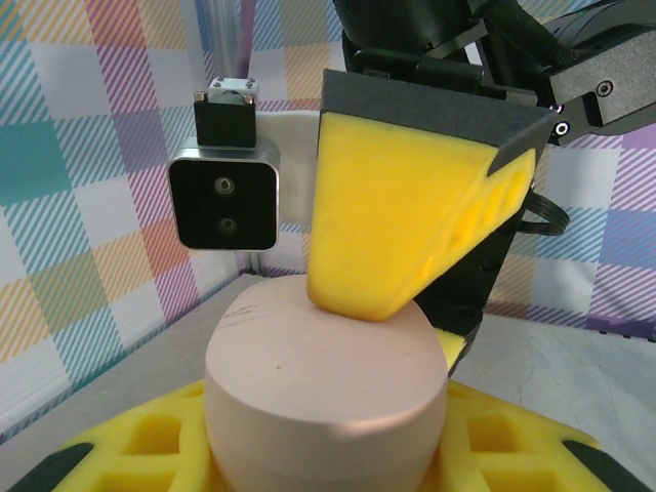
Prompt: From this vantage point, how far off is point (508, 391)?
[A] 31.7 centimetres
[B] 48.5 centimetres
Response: B

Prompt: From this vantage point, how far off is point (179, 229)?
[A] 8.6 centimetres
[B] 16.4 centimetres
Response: B

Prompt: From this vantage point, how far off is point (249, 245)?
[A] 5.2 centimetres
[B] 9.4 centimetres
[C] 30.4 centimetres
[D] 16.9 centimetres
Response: D

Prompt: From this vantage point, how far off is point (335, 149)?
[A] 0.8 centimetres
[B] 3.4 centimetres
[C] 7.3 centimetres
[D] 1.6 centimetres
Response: C

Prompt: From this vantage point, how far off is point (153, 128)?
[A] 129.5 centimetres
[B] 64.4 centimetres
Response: B

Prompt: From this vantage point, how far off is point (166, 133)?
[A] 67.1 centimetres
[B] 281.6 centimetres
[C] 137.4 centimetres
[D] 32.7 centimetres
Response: A

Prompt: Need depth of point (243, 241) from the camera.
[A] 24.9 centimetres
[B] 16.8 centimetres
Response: B

